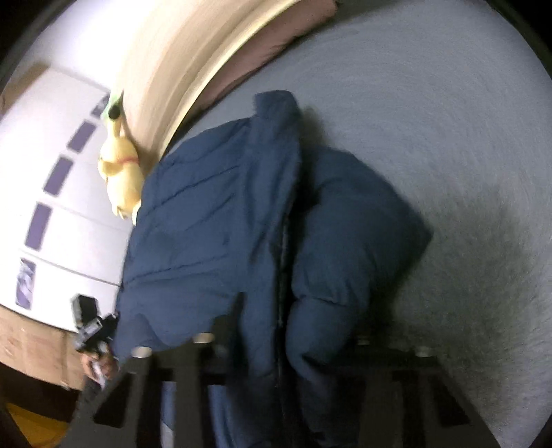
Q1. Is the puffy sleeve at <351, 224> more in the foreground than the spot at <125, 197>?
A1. Yes.

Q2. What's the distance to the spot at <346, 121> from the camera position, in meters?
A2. Roughly 0.155 meters.

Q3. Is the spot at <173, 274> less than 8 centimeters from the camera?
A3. No.

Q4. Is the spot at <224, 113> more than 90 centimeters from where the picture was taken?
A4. No.

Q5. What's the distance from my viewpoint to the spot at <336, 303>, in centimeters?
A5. Roughly 7.9 centimeters.

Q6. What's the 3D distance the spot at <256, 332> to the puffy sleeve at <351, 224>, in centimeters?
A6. Roughly 6.4 centimeters.

